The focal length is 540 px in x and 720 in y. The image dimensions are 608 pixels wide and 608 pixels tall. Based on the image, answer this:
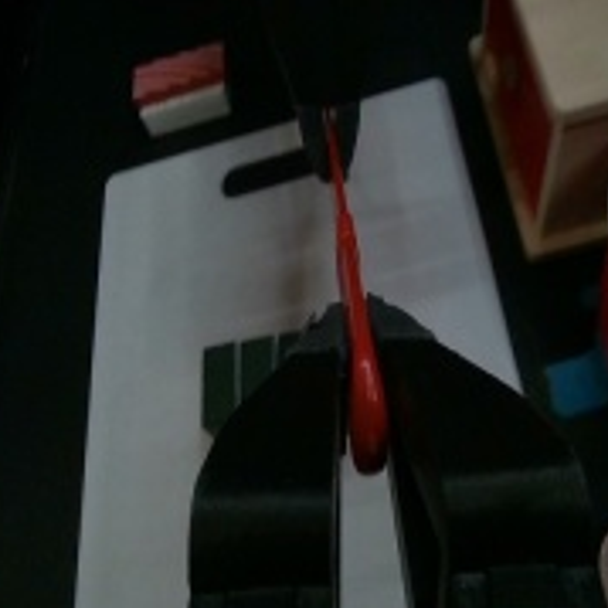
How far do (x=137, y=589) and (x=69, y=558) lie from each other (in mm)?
52

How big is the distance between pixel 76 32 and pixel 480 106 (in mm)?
415

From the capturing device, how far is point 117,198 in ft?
1.494

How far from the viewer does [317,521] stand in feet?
0.236

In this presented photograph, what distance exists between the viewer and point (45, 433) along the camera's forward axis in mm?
389

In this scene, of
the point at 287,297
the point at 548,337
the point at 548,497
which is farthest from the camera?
the point at 287,297

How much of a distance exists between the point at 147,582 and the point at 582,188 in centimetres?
31.6

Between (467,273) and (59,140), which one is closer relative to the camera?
(467,273)

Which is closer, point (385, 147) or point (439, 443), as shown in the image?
point (439, 443)

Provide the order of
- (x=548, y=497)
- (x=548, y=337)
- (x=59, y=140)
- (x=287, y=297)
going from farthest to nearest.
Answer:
(x=59, y=140) → (x=287, y=297) → (x=548, y=337) → (x=548, y=497)

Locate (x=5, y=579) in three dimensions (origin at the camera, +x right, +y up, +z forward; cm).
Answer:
(-19.2, -13.3, 35.6)

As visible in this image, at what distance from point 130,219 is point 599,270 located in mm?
352

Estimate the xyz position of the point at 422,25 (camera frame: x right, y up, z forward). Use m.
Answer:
(0.102, 0.179, 0.447)

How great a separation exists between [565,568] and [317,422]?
3.9cm

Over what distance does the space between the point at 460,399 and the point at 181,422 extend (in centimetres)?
30.1

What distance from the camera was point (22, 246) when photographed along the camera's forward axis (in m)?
0.462

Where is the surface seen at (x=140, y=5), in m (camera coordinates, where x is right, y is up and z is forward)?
(-0.168, 0.231, 0.548)

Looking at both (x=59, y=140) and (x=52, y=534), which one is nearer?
(x=52, y=534)

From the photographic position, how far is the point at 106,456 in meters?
0.370

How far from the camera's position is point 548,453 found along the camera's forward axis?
0.242 ft

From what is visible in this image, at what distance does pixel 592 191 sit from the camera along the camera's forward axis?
12.10 inches

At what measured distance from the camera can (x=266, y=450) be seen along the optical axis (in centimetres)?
8.1

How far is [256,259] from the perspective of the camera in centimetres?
39.9
